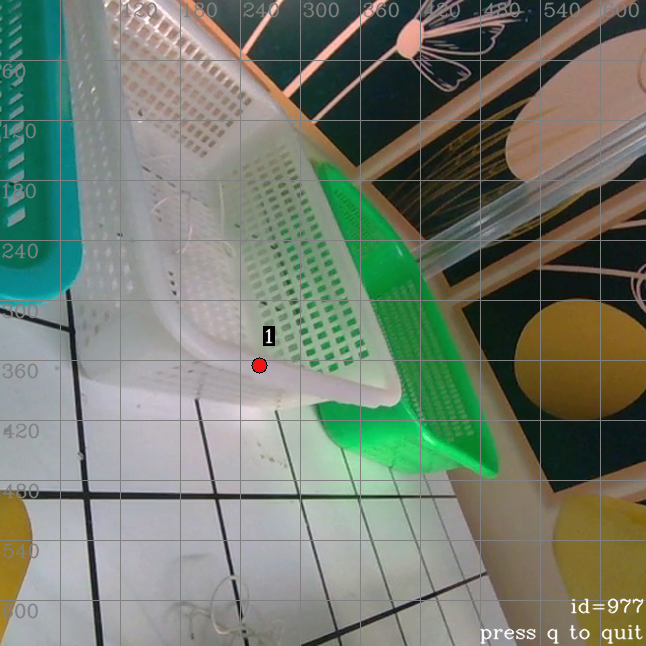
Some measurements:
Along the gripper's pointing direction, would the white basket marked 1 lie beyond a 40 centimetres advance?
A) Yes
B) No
B
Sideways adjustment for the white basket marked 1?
1.4 centimetres left
